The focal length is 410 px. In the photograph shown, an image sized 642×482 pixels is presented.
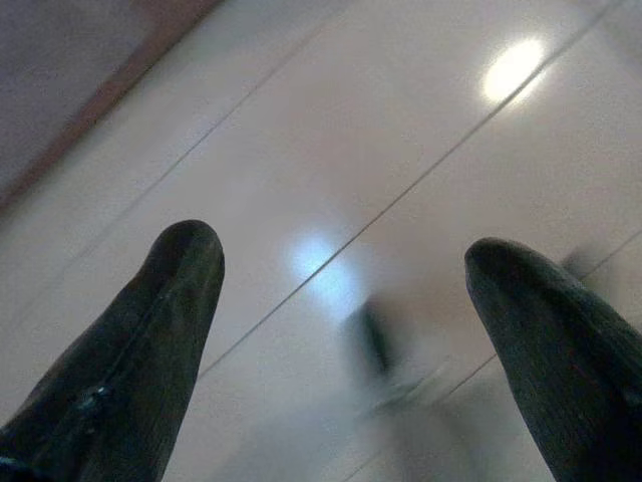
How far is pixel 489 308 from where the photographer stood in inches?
3.64

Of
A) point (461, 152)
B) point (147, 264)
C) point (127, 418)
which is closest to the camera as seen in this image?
point (127, 418)

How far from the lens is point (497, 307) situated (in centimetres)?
8.8

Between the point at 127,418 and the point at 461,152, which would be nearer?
the point at 127,418

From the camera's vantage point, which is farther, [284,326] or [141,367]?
[284,326]

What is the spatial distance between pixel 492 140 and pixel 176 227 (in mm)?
621

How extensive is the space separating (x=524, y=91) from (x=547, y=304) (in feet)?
2.137

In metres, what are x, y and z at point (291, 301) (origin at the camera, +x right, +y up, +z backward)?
(-0.054, -0.102, -0.665)

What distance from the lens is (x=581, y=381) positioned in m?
0.062

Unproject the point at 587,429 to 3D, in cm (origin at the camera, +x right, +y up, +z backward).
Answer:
(4.0, -2.9, -6.1)

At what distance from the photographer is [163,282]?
7.3 cm

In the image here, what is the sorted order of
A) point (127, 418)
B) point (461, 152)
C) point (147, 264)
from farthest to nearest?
point (461, 152), point (147, 264), point (127, 418)

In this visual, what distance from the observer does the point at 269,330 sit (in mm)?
673

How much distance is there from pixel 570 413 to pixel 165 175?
0.811m

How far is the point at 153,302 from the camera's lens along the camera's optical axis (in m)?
0.068

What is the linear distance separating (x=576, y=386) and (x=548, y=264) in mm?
28

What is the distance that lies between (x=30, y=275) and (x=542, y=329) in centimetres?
102.5

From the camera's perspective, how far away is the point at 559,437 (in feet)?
0.222

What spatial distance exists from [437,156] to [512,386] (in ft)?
1.978

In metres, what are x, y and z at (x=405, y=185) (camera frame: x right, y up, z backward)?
(0.131, 0.087, -0.651)

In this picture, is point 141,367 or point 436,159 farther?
point 436,159

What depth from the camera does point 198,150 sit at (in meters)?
0.761

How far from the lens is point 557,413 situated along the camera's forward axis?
0.068 metres
